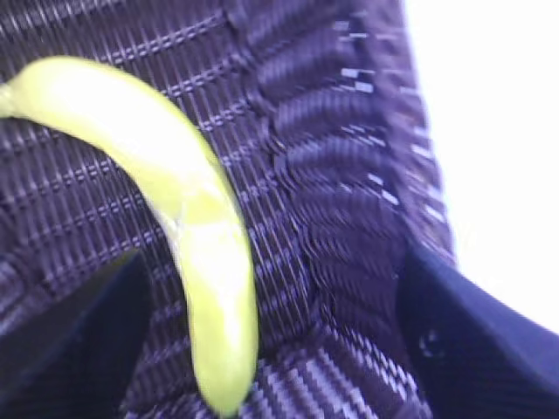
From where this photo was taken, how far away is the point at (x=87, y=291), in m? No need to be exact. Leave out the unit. 0.09
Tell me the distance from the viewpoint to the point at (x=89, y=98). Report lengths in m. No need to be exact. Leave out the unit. 0.18
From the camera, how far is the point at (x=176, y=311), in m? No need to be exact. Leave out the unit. 0.23
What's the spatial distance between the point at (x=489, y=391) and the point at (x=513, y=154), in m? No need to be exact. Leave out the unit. 0.22
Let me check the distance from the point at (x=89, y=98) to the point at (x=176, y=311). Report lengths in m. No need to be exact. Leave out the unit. 0.12
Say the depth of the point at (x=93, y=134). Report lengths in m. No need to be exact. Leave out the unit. 0.19
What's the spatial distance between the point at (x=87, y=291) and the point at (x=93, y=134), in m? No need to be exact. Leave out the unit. 0.11
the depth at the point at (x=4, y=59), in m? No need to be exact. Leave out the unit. 0.20
